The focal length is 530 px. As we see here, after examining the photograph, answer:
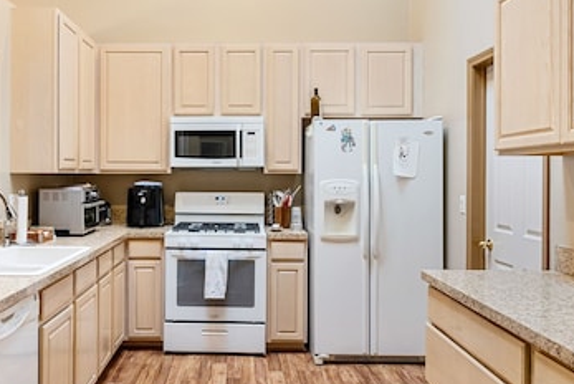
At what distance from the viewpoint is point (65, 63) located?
331 centimetres

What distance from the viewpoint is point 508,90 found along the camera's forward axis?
224 cm

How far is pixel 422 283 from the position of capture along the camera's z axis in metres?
3.76

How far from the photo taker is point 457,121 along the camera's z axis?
354 centimetres

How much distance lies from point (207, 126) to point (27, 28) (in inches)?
55.2

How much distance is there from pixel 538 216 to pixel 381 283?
132 cm

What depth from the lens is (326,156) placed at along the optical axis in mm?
3681

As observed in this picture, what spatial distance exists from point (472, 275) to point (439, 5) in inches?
88.7

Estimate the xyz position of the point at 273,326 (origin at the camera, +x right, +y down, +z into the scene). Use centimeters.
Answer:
(-11, 96, 384)

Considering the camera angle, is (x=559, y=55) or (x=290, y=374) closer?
(x=559, y=55)

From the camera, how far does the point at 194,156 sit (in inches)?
155

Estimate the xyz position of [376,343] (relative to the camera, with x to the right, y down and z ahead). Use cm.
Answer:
(59, 103, 374)

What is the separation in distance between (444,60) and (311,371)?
2264mm

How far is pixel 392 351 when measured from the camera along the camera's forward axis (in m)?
3.76

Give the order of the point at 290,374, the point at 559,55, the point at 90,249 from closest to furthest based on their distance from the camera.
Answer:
the point at 559,55, the point at 90,249, the point at 290,374

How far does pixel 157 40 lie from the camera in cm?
431

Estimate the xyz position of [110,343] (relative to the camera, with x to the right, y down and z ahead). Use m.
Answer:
(-1.14, 0.97, 3.32)

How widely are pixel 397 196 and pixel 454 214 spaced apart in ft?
1.21

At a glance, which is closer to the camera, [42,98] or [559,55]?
[559,55]

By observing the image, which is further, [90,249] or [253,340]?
[253,340]

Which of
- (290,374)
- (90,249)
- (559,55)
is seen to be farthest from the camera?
(290,374)

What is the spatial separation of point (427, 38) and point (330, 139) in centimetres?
113

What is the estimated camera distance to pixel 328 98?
13.4 feet
